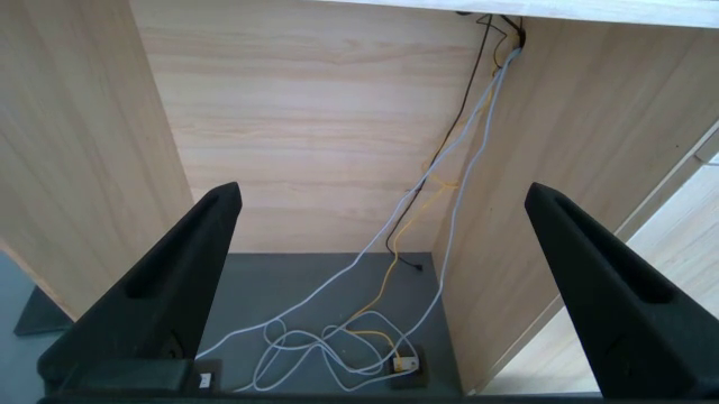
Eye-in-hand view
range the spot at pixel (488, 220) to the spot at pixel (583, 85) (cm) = 38
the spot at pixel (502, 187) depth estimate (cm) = 84
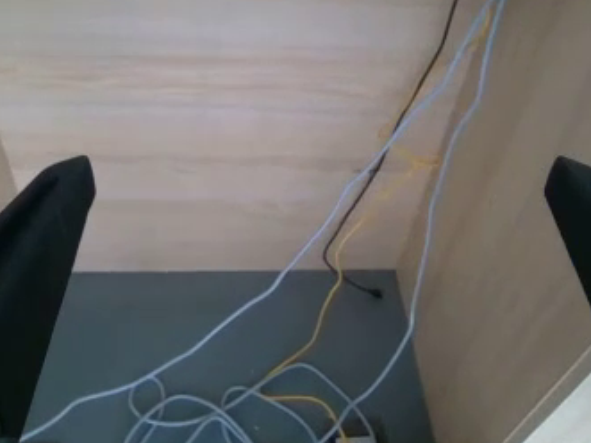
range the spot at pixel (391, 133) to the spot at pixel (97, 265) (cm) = 65
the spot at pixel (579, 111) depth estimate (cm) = 69
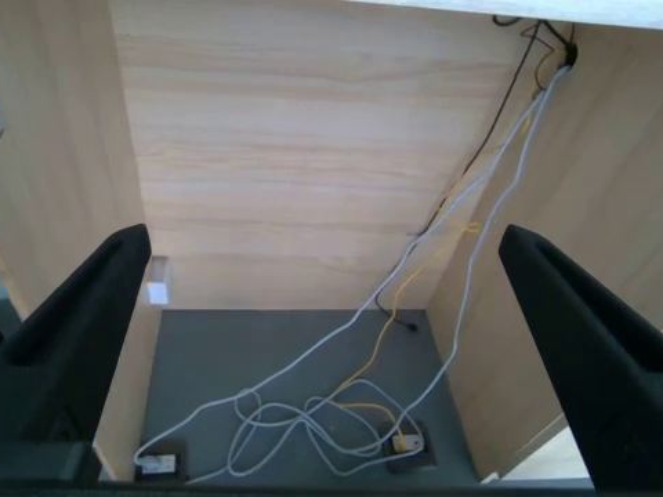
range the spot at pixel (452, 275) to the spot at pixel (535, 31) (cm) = 58
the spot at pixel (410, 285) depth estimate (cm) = 127
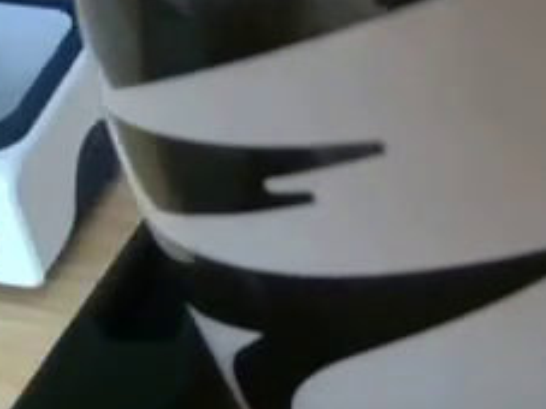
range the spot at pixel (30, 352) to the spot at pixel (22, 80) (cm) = 10
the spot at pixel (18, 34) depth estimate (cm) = 35
